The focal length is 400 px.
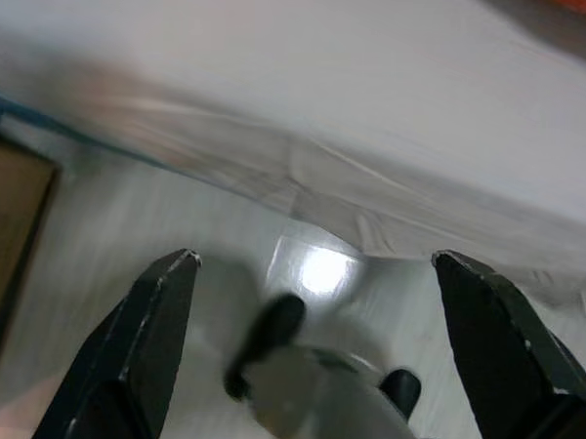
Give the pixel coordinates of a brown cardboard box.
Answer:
(5, 235)

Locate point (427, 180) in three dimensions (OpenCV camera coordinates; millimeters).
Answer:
(98, -28, 288)

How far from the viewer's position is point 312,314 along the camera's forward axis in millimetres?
693

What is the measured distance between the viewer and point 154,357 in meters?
0.08

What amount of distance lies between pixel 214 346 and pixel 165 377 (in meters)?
0.63

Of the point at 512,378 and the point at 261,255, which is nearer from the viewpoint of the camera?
the point at 512,378

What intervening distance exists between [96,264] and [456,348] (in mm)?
681

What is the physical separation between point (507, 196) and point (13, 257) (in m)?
0.60

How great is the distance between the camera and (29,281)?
601 millimetres

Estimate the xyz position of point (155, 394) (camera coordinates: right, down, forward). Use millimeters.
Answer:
(-28, 35, 79)

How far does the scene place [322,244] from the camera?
703 mm

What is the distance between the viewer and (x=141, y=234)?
0.67 m

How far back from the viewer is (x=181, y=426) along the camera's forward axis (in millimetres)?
671

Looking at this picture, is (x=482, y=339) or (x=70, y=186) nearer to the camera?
(x=482, y=339)

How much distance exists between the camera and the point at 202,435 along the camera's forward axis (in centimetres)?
67.4

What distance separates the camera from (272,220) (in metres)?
0.69

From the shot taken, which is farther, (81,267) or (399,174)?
(81,267)
